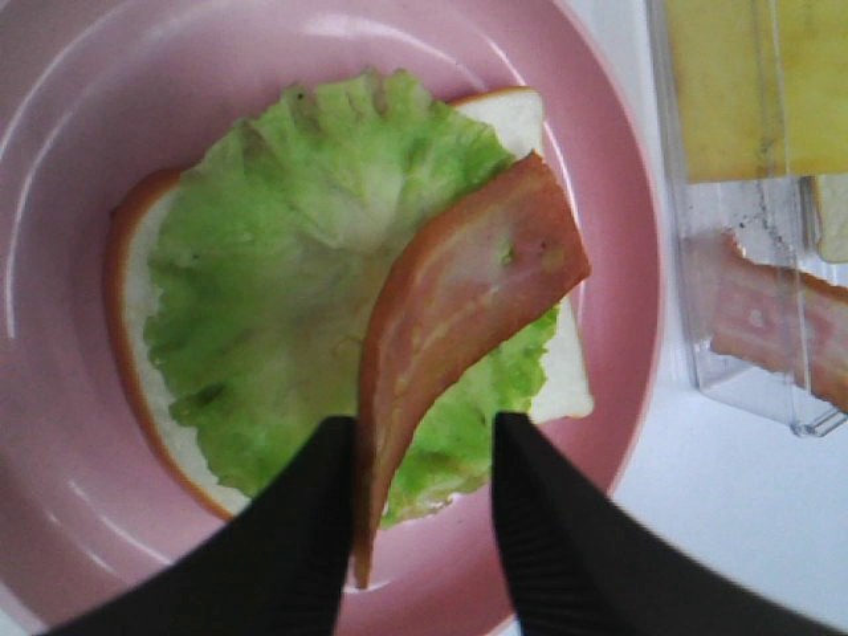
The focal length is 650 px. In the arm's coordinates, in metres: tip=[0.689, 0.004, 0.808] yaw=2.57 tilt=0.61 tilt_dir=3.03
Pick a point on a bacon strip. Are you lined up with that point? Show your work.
Bacon strip: pixel (464, 284)
Spot straight below the gripper: (318, 402)
Error right in the image ≈ 0.036 m
Error up in the image ≈ 0.028 m
Image right, in the arm's axes = (cos(yaw), sin(yaw)) = (cos(2.57), sin(2.57)) = (-0.841, 0.541)
Image up, in the arm's axes = (-sin(yaw), cos(yaw)) = (-0.541, -0.841)
Move = error right · image right + error up · image up = 0.036 · (-0.841, 0.541) + 0.028 · (-0.541, -0.841) = (-0.045, -0.004) m
New position = tip + move = (0.689, 0.004) + (-0.045, -0.004) = (0.644, 0.000) m
Length of the move = √((-0.045)² + (-0.004)²) = 0.045 m
Lined up (within 0.02 m)? 0.045 ≥ 0.02, so no
